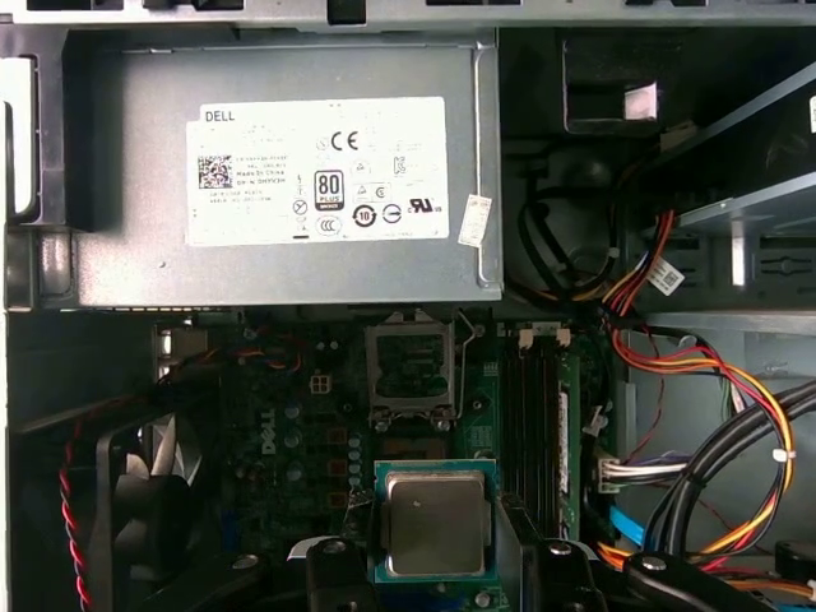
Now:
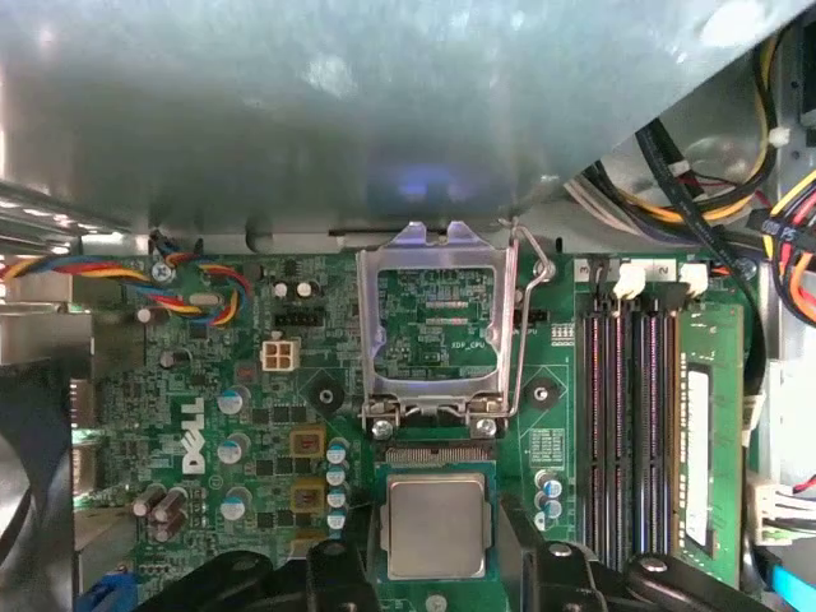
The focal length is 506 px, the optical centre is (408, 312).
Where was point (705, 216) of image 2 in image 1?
[573, 298]
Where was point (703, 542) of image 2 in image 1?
[566, 491]
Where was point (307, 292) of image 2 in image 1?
[336, 347]
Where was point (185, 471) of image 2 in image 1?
[263, 452]
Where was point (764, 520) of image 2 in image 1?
[603, 479]
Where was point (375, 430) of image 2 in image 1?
[377, 427]
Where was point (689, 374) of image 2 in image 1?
[561, 393]
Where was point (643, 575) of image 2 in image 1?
on the gripper
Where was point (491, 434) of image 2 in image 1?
[447, 429]
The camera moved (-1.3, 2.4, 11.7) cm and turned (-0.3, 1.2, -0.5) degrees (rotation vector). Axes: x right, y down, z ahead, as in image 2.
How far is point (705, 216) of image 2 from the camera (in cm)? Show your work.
In image 1: (573, 298)
Lens distortion: small
Corrected for the turn = (573, 298) rotated by (0.3, -1.2, 0.5) degrees = (562, 297)
Disparity in x = 562 - 705 = -143 px
Pixels from centre = 562 - 408 = 154 px
Depth = (focal length × move right - pixels from centre × move ahead) / disparity = (506 × (-1.3) - 154 × 11.7) / (-143) = (-657.8 - 1801.8) / (-143) = -2459.6 / (-143) = 17.2 cm
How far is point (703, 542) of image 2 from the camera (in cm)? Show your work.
In image 1: (566, 491)
Lens distortion: small
Corrected for the turn = (566, 491) rotated by (0.3, -1.2, 0.5) degrees = (553, 488)
Disparity in x = 553 - 703 = -150 px
Pixels from centre = 553 - 408 = 145 px
Depth = (focal length × move right - pixels from centre × move ahead) / disparity = (506 × (-1.3) - 145 × 11.7) / (-150) = (-657.8 - 1696.5) / (-150) = -2354.3 / (-150) = 15.7 cm
